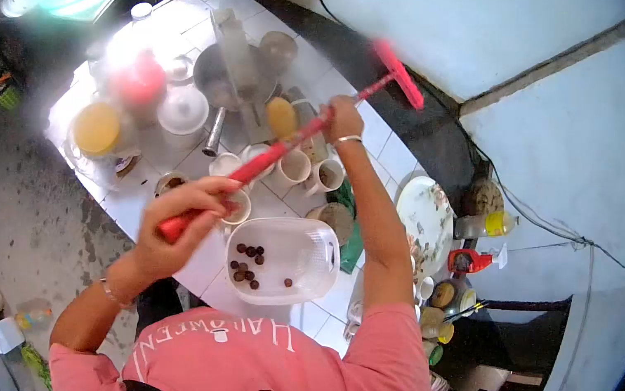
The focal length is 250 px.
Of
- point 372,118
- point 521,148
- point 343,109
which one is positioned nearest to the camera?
point 343,109

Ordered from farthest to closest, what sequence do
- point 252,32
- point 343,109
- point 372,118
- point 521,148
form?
point 521,148
point 372,118
point 252,32
point 343,109

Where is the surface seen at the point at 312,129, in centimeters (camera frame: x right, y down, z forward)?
(0.1, -10.1, 38.4)

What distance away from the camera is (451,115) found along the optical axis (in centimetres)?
108.3

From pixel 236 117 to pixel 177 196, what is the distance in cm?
38.8

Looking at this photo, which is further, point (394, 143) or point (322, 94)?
point (394, 143)

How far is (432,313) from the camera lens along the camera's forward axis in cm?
64.9

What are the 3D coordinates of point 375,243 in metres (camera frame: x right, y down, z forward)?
(0.097, 0.072, 0.373)

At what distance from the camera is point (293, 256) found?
1.949 feet

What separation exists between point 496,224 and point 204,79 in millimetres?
993

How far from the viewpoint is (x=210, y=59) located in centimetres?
50.5

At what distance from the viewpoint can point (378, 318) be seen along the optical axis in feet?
0.873

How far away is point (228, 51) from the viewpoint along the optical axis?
490mm

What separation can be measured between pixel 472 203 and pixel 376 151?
52.8cm

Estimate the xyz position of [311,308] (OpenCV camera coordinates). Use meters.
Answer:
(0.001, 0.287, 0.599)

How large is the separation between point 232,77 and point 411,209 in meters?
0.659

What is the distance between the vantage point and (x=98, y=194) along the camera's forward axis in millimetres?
398

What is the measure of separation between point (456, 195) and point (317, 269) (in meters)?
0.715

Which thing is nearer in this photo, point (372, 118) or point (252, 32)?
point (252, 32)

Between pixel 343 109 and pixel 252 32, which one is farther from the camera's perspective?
pixel 252 32

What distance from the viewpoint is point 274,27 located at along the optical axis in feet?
2.162

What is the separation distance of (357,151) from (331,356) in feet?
1.064

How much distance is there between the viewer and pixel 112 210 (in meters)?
0.410
